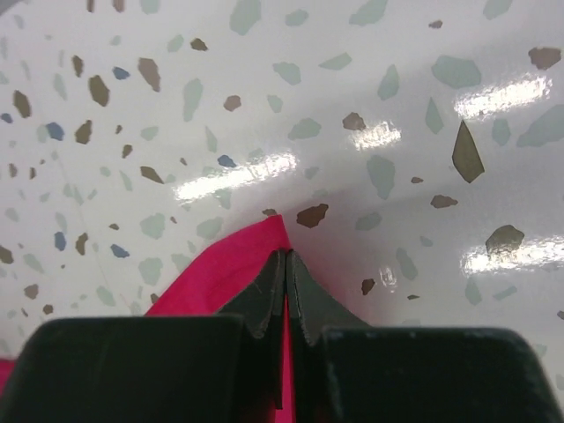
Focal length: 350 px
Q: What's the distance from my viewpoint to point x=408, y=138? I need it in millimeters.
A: about 160 millimeters
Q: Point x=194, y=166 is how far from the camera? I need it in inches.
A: about 8.0 inches
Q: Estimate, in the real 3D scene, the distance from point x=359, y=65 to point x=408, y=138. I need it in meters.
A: about 0.041 meters
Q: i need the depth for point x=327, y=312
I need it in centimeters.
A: about 8.2 centimeters
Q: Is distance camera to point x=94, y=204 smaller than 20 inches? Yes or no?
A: yes
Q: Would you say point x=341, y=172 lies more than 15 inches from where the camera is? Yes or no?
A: no
